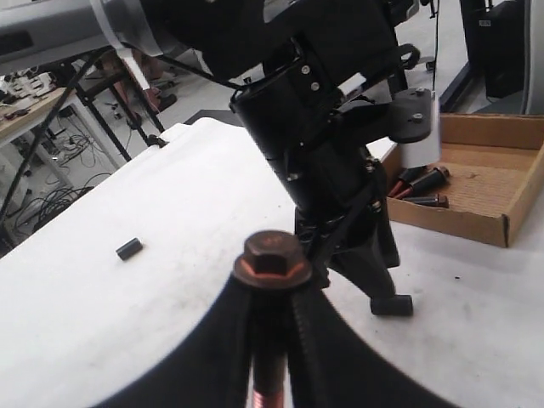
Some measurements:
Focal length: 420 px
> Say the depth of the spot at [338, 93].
~24.3 centimeters
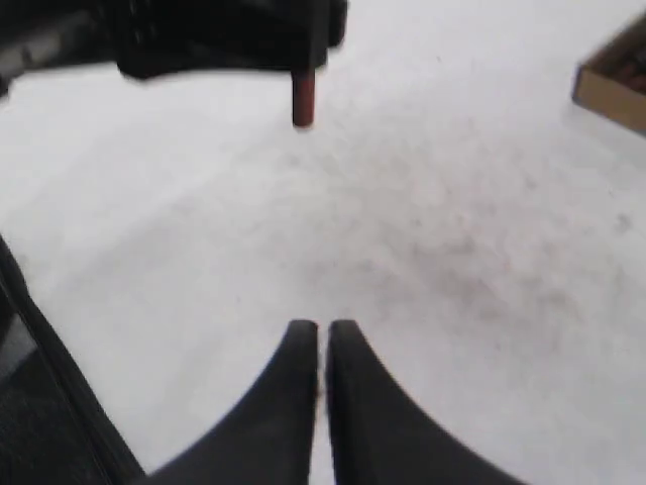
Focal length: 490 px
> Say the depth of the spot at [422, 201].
~38.5 centimeters
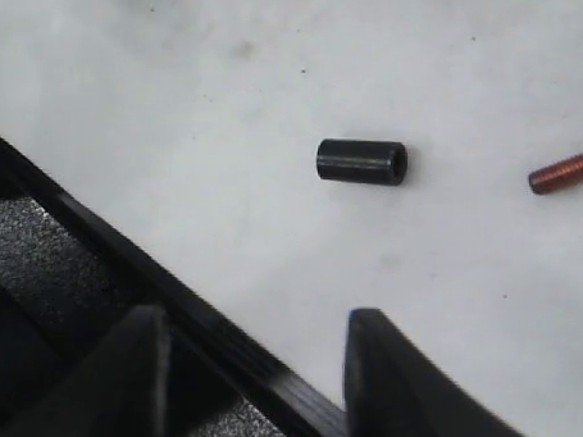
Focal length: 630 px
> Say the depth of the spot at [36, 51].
~36.8 centimeters
